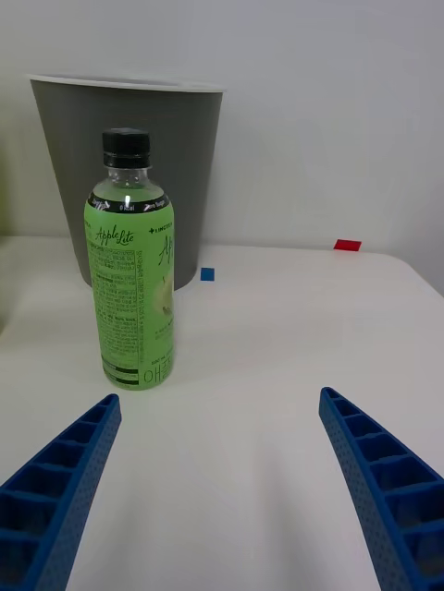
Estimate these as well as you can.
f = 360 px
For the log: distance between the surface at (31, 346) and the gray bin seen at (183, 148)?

0.249m

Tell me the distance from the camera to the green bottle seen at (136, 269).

0.252m

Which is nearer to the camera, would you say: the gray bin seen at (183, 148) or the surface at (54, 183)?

the gray bin seen at (183, 148)

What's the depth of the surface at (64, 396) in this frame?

0.307m

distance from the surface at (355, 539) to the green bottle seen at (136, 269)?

0.227m

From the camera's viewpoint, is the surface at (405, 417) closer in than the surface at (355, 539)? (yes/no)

no

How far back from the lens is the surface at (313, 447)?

0.283m

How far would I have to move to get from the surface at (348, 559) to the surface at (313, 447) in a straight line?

0.077m

